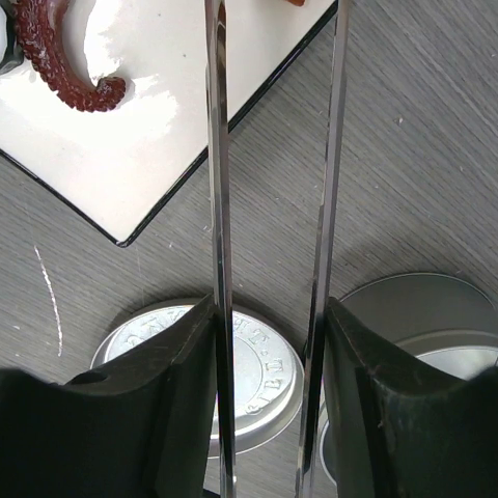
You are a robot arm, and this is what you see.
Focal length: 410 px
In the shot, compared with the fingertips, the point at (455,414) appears lower.
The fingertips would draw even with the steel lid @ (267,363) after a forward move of 36 mm.
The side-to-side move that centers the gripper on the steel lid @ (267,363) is 4 mm to the left.
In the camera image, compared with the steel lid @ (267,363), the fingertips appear higher.
